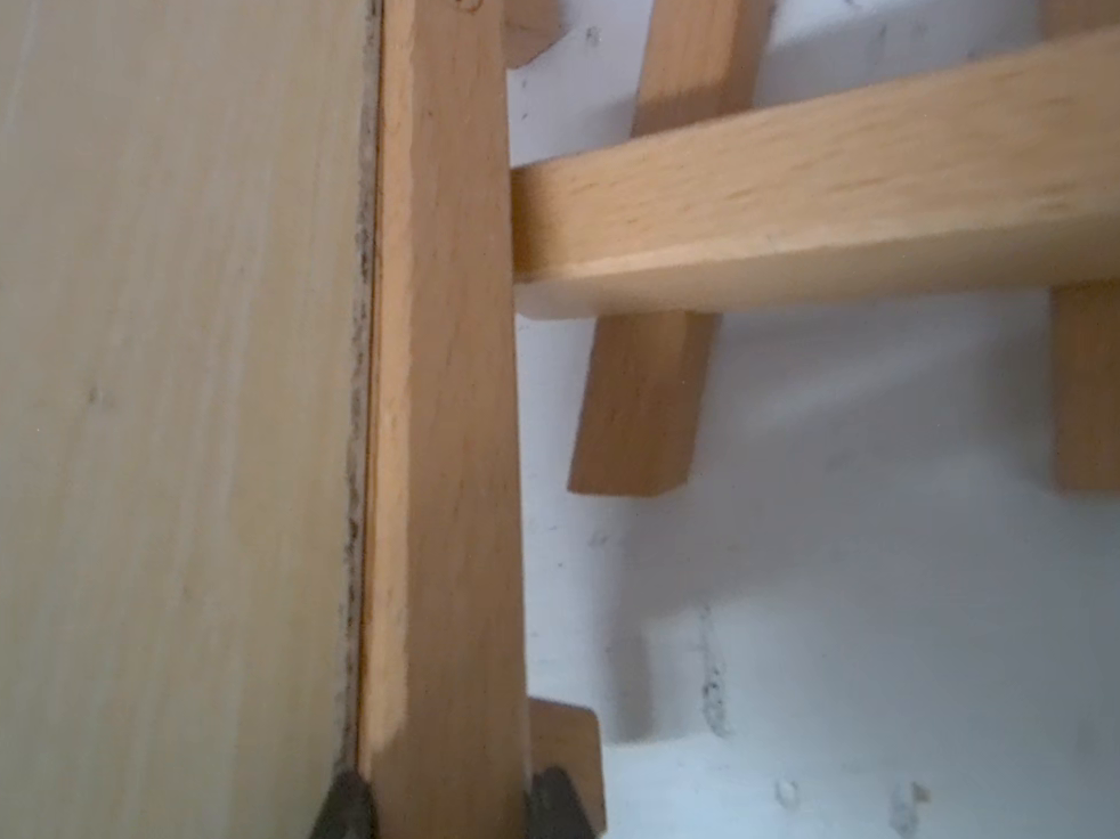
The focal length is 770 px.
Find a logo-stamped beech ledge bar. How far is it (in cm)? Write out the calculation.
Position in the image: (447, 290)
Opposite edges: (372, 375), (515, 377)
Size in the image = √((515 - 372)² + (377 - 375)²) = 143 px
Real size ≈ 2.0 cm
Depth = focal length × real size / size in the image = 770 × 2.0 / 143 = 10.8 cm
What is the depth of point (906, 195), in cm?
9.5
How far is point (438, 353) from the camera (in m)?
0.105
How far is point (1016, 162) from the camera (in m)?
0.089
